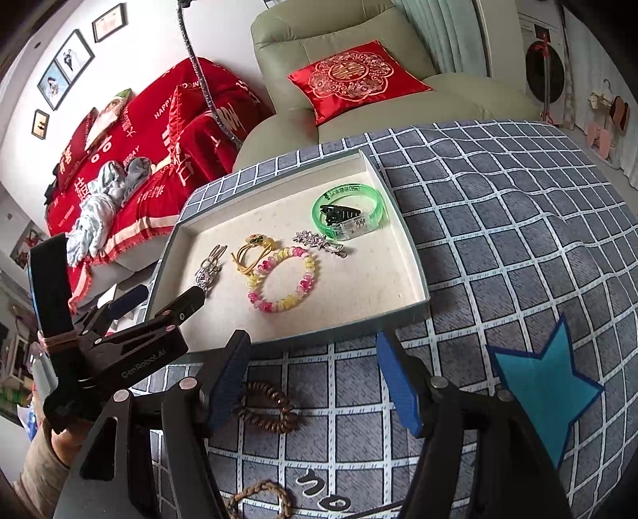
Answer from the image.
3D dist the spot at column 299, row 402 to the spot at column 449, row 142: 0.36m
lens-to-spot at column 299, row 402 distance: 0.17m
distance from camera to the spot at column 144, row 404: 0.06m
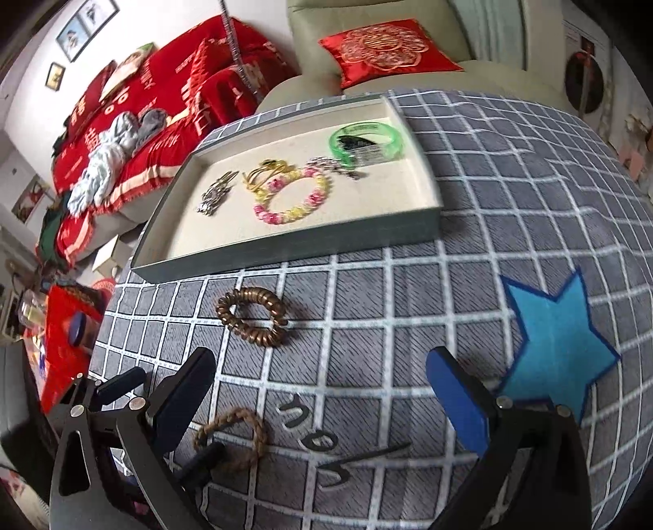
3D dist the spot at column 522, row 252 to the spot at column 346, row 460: 0.18m
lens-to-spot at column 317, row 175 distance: 0.22m
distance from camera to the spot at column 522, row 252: 0.14m
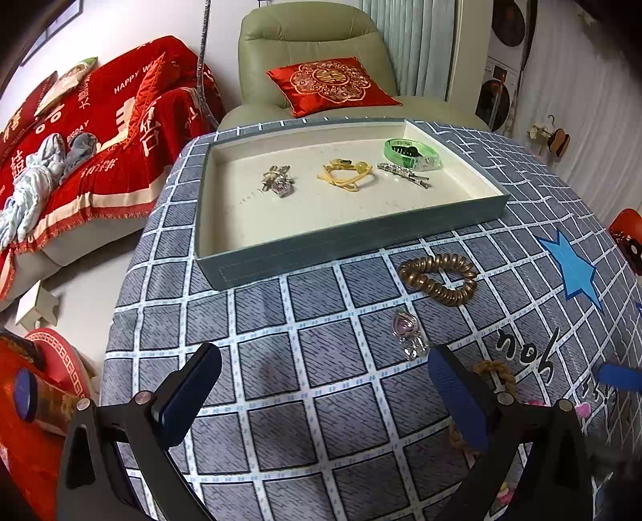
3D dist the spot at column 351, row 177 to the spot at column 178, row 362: 0.23m
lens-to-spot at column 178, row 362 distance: 0.13m
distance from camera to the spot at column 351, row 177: 0.25m
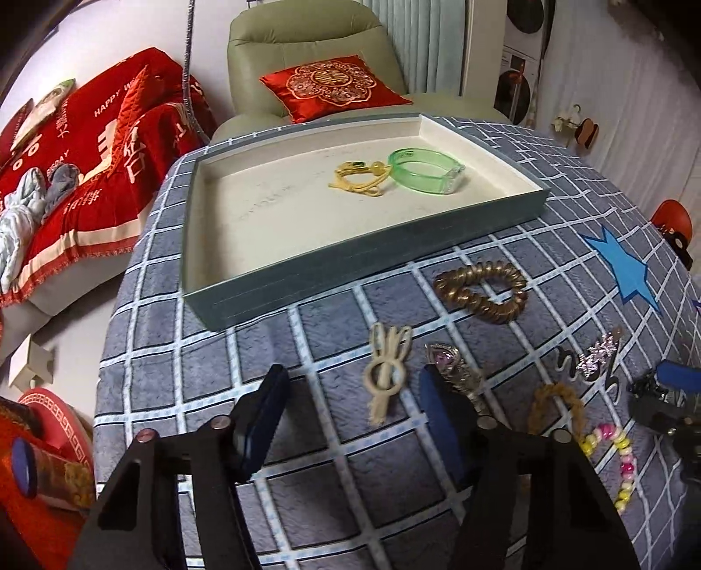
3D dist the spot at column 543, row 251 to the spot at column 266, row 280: 0.21m
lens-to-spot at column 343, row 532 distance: 0.08m
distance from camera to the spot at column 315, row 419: 0.11m
